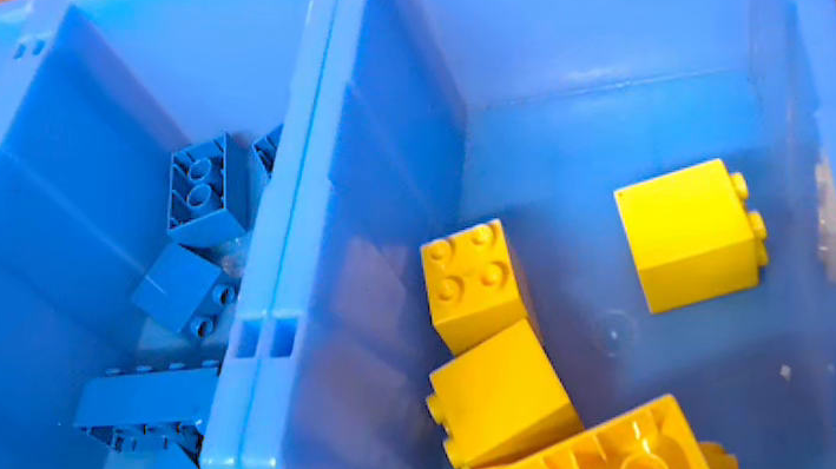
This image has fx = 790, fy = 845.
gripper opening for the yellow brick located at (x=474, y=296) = 32 millimetres.
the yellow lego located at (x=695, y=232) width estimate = 44 millimetres.
